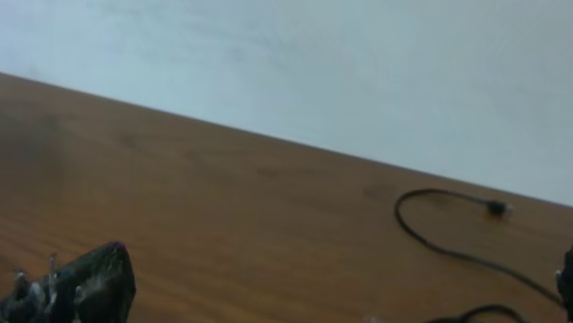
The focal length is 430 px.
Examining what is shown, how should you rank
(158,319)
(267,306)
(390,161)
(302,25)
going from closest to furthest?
(158,319)
(267,306)
(302,25)
(390,161)

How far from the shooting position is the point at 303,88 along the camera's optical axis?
62.5 centimetres

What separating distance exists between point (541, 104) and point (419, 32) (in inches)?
7.70

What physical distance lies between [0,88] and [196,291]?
0.519 meters

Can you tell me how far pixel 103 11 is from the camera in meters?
0.653

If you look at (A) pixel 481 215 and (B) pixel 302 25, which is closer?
(A) pixel 481 215

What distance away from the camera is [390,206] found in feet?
1.768

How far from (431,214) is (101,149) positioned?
0.423 meters

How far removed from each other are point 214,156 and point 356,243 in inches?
9.28

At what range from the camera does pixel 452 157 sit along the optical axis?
0.613 meters

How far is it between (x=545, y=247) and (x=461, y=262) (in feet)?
0.424

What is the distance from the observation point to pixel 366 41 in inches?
22.56

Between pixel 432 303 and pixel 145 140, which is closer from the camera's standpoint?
pixel 432 303

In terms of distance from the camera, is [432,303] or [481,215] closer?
[432,303]

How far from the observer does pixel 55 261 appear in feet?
1.310

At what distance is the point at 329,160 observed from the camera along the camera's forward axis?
0.629 metres

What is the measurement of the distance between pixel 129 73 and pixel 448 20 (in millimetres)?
479

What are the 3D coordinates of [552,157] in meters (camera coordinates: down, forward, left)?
(-0.004, 0.575, -0.380)

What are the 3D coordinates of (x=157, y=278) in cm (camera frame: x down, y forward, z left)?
(10.0, 39.4, 10.9)

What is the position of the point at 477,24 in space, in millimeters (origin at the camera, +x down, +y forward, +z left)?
(-178, 525, -249)

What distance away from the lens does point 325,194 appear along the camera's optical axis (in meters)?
0.543

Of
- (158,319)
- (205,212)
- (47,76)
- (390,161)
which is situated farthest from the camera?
(47,76)

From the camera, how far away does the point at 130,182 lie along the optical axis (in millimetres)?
518
